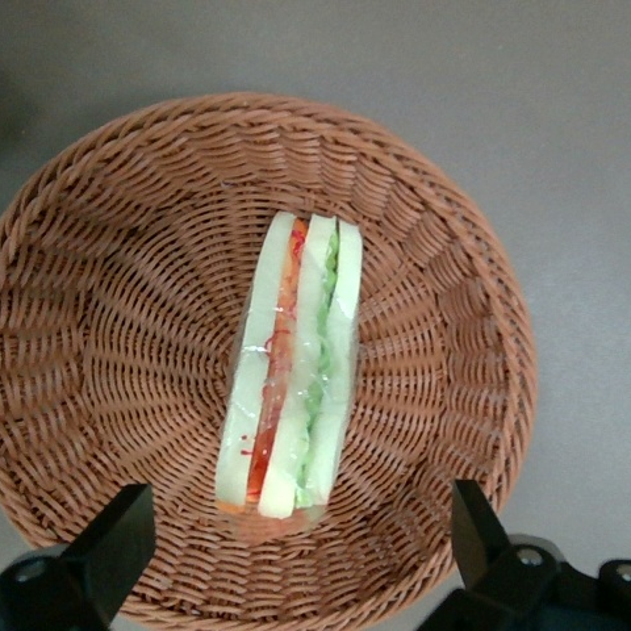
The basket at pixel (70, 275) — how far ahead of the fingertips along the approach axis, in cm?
12.2cm
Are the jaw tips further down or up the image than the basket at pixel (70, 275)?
down
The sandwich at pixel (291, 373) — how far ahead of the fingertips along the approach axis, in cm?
5.0cm
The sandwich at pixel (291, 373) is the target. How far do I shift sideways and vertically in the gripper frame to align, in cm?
left: 2.2cm / up: 2.3cm
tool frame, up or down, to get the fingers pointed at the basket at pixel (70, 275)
up
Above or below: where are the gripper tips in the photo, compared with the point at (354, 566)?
above
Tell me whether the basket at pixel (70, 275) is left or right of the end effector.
left
